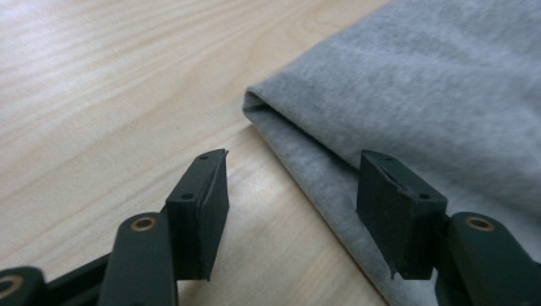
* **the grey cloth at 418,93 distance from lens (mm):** 106
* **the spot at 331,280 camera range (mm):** 105
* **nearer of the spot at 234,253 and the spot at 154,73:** spot at 234,253
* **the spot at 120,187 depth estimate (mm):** 108
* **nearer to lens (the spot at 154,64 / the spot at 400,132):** spot at 400,132
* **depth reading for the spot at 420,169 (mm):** 97
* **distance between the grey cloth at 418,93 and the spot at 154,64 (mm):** 120
